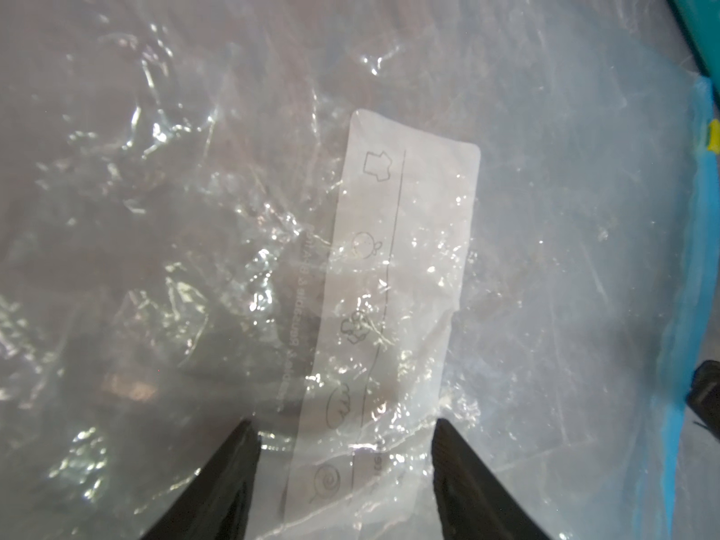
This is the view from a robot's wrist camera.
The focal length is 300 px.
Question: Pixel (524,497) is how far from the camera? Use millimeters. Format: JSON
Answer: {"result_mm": 138}

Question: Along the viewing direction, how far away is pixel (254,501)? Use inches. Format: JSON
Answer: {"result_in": 3.8}

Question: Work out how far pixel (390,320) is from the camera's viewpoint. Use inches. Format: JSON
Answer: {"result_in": 4.3}

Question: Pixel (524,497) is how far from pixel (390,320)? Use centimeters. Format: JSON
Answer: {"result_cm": 10.2}

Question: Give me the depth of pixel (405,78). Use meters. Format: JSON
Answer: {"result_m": 0.105}

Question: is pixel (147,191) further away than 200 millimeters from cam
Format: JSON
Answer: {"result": false}

